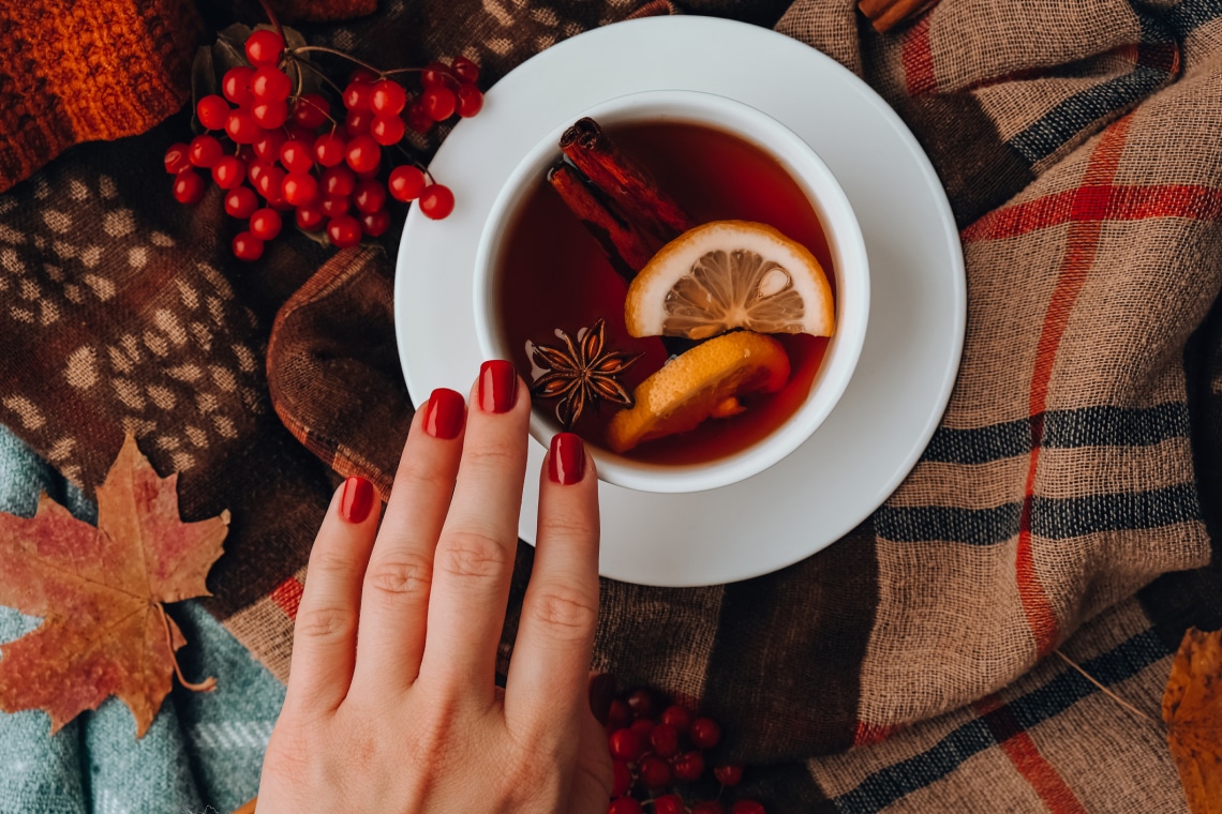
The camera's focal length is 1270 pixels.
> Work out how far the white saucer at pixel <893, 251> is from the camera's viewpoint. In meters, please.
0.342 meters
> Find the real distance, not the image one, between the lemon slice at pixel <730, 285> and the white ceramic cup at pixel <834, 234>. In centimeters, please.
3.0 centimeters
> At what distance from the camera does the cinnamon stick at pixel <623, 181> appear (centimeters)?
33.1 centimeters
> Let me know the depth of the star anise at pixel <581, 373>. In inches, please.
13.6 inches
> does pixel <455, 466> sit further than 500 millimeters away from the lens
no
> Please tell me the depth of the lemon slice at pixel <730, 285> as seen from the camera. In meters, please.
0.336 meters
